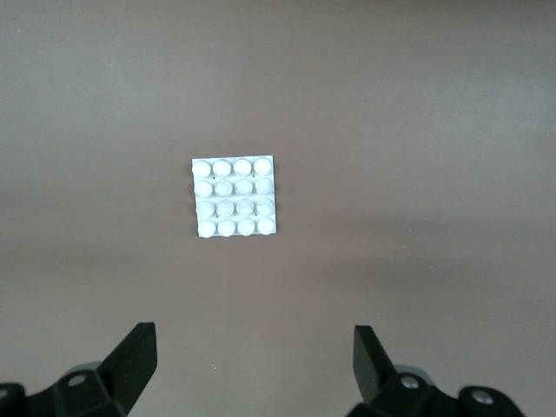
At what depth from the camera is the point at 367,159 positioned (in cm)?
54.1

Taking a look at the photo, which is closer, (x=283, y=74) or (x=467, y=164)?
(x=283, y=74)

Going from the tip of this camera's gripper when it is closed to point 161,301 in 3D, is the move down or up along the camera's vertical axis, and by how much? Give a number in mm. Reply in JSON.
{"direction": "down", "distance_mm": 99}

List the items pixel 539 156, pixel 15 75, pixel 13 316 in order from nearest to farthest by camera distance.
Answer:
pixel 15 75 → pixel 539 156 → pixel 13 316

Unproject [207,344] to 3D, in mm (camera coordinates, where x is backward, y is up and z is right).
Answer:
(-602, -242, -131)

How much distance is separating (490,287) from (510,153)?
0.24m

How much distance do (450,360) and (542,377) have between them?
0.18 m

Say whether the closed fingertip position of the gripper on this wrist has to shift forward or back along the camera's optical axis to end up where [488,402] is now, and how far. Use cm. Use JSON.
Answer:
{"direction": "back", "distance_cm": 7.0}

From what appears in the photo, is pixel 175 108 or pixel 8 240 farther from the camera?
pixel 8 240

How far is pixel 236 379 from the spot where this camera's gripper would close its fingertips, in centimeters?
52.5

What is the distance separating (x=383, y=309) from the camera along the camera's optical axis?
1.954 feet

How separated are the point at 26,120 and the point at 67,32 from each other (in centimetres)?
14.8

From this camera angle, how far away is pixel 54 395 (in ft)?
0.33

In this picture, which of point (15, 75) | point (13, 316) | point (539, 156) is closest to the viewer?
point (15, 75)

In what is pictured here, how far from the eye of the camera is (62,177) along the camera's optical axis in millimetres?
535

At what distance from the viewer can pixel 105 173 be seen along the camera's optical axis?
0.54 metres

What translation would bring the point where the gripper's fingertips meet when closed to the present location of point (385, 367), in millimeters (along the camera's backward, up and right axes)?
(42, 2, 49)

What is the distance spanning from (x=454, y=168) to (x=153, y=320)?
1.886 ft

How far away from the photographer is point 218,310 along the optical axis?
0.59 meters

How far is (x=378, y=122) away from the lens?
20.84 inches

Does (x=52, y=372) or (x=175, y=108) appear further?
(x=52, y=372)

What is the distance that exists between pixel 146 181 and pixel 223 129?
150 millimetres

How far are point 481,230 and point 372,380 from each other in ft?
1.80

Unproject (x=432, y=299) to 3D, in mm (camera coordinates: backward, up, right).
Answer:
(-594, -159, 270)

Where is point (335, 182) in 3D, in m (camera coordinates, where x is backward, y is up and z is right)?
(-0.548, 0.044, 0.090)

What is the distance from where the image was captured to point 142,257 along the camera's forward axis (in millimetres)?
566

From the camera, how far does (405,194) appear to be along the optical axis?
55.4 cm
